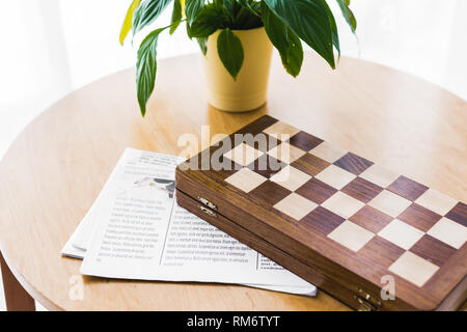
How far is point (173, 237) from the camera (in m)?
0.77
